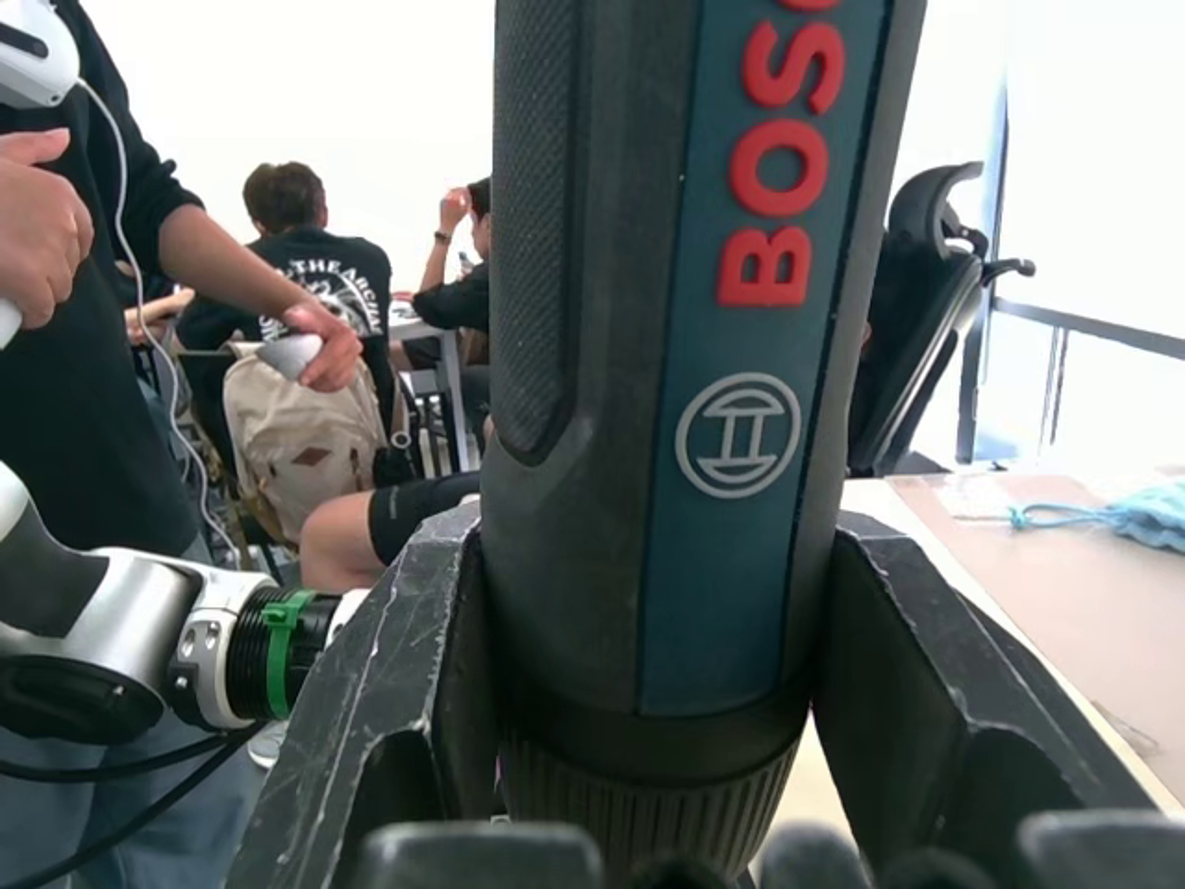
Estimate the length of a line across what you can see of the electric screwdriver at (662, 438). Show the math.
Physical size ≈ 3.2 cm
Edges: (497, 433), (844, 444)
Apparent size = √((844 - 497)² + (444 - 433)²) = 347 px
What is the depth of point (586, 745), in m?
0.075
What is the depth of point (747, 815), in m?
0.081
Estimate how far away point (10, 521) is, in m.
0.274
